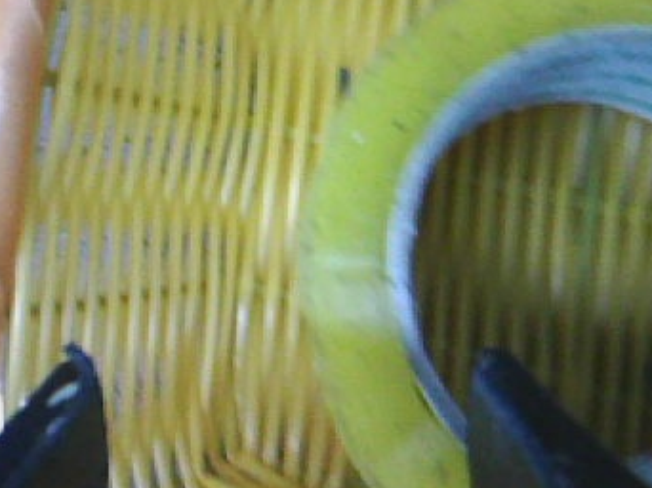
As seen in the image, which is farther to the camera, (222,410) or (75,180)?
(222,410)

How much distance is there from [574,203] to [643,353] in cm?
3.5

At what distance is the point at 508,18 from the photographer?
0.17 metres

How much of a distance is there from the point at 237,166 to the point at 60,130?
0.157 feet

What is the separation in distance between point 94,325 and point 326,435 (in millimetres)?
58

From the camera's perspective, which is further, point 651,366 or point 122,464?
point 651,366

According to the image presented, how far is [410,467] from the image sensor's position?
0.16 metres

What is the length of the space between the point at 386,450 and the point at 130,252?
6.7cm

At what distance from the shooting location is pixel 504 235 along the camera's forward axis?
21.3cm

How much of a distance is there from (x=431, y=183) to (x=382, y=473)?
0.248 feet

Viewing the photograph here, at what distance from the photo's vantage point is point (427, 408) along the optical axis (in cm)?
16.1

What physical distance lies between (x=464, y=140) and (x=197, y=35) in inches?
2.55

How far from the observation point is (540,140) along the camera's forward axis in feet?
0.70

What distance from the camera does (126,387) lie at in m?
0.19

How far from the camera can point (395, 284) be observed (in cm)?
16.4

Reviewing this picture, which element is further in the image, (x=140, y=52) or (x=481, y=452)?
(x=140, y=52)

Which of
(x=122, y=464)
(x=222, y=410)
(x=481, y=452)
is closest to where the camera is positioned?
(x=481, y=452)

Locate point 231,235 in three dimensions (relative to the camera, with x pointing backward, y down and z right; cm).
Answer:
(-20.9, -0.2, -2.1)

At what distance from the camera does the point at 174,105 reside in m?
0.20

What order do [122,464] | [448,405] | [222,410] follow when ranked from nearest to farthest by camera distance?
[448,405] < [122,464] < [222,410]

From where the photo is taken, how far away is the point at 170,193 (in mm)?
199

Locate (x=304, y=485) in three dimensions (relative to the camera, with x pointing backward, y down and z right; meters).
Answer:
(-0.207, 0.052, -0.005)

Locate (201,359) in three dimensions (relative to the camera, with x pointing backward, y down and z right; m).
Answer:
(-0.205, 0.025, -0.027)
